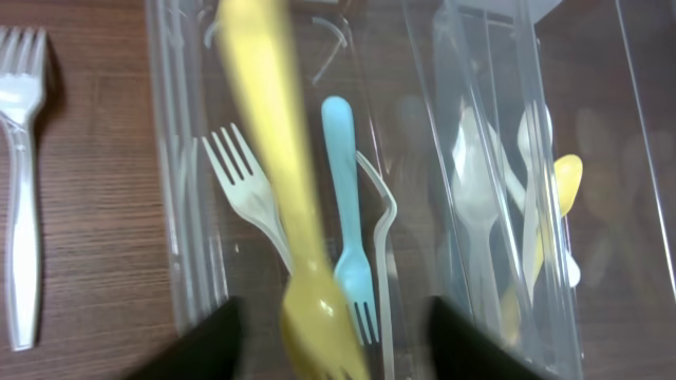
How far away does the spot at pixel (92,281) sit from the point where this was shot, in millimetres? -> About 184 millimetres from the camera.
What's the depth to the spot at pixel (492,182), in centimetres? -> Maybe 25.4 centimetres.
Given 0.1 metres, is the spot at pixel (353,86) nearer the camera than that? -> no
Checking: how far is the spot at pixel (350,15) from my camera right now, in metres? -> Roughly 0.257 metres.
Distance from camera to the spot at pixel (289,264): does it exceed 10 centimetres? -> yes
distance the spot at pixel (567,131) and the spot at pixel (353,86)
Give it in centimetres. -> I'd say 20.3 centimetres.
